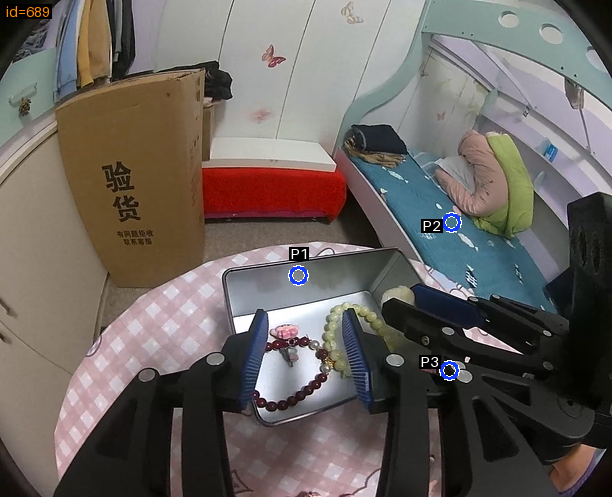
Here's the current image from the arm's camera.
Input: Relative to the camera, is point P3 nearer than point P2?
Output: Yes.
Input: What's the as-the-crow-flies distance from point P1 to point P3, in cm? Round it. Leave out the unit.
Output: 12
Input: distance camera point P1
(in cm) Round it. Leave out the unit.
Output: 17
